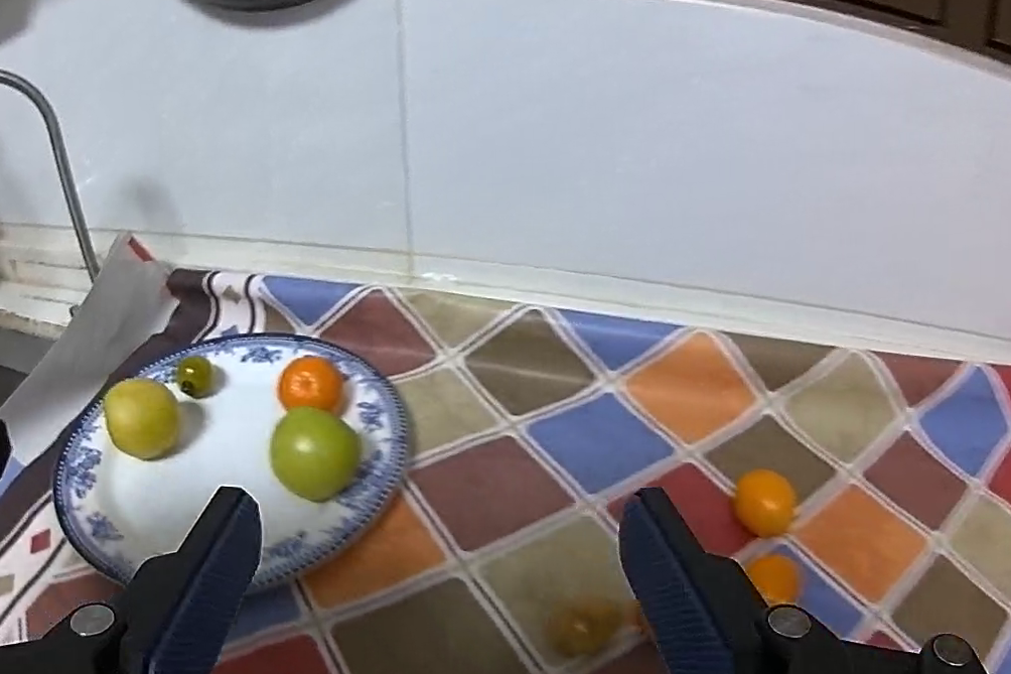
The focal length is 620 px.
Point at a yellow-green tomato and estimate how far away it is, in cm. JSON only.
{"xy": [310, 448], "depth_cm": 30.3}
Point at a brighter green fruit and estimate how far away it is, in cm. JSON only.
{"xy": [142, 412], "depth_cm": 32.7}
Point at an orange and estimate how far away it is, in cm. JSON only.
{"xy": [763, 498], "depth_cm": 27.9}
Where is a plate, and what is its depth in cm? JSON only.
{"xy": [126, 512], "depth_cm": 30.7}
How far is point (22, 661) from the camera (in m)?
0.064
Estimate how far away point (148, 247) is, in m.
0.503
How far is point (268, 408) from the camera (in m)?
0.385
